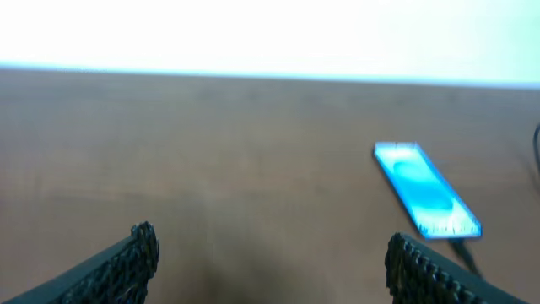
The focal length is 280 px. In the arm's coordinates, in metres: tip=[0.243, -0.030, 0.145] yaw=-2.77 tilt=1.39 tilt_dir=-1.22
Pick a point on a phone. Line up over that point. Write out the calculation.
Phone: pixel (443, 218)
Spot straight below the gripper: below the picture
Gap right in the picture ≈ 0.212 m
Gap up in the picture ≈ 0.148 m
Picture right, in the arm's axes = (cos(yaw), sin(yaw)) = (cos(-2.77), sin(-2.77)) = (-0.932, -0.363)
Picture up, in the arm's axes = (-sin(yaw), cos(yaw)) = (0.363, -0.932)
Move = gap right × picture right + gap up × picture up = 0.212 × (-0.932, -0.363) + 0.148 × (0.363, -0.932) = (-0.144, -0.215) m
New position = tip + move = (0.243, -0.030) + (-0.144, -0.215) = (0.099, -0.245) m
Length of the move = √((-0.144)² + (-0.215)²) = 0.259 m
Lined up already (within 0.02 m)? 0.259 ≥ 0.02, so no
